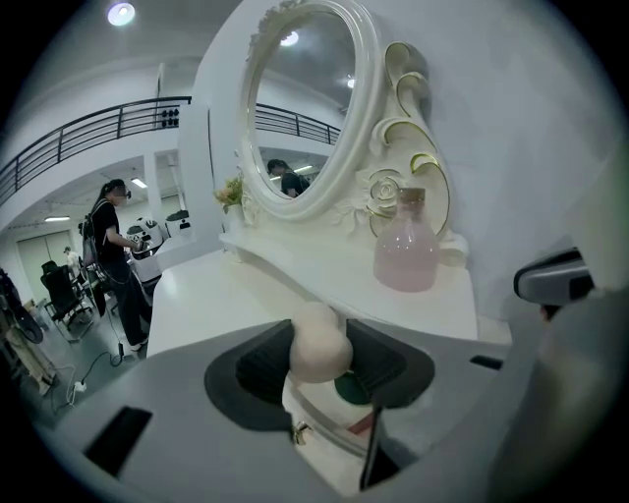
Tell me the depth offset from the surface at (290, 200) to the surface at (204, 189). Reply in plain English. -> 60.6 centimetres behind.
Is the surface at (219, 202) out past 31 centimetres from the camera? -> Yes
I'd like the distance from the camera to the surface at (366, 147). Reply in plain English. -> 18.5 centimetres from the camera.
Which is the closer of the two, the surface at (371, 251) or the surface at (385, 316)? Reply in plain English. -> Looks like the surface at (385, 316).
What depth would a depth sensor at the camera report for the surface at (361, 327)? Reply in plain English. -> I'd estimate 8.0 centimetres.
